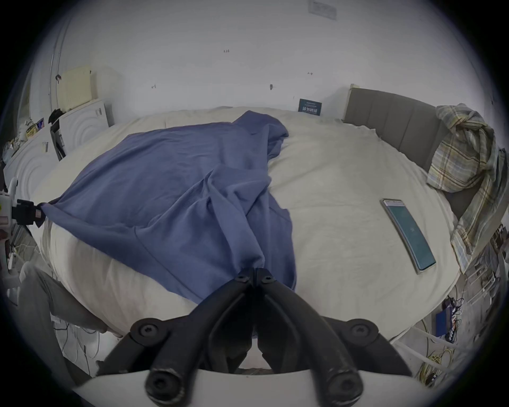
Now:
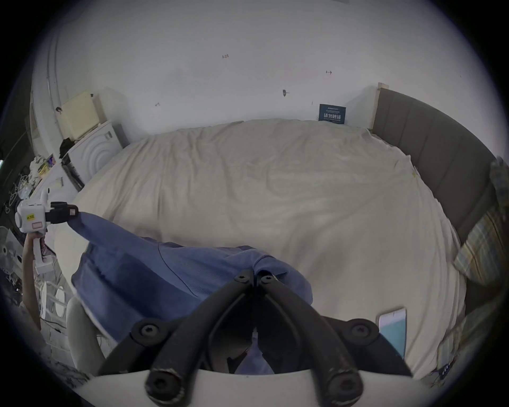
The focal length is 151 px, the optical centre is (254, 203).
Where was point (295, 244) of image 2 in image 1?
[294, 151]
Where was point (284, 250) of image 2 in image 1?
[287, 152]
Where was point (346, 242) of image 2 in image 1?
[333, 154]
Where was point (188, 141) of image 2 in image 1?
[184, 113]
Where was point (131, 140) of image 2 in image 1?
[117, 121]
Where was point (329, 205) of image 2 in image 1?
[314, 139]
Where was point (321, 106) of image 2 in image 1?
[301, 100]
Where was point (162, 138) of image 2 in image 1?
[155, 115]
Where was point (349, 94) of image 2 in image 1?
[325, 92]
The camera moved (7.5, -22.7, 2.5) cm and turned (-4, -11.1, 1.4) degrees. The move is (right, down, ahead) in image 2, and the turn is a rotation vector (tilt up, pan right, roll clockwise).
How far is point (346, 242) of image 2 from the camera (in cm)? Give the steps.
Match in image 1: (333, 154)
Lens distortion: too large to triangulate
Depth by eye: about 25.6 cm
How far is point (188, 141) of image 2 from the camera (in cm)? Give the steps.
Match in image 1: (184, 113)
Lens distortion: too large to triangulate
Depth by eye: about 70.4 cm
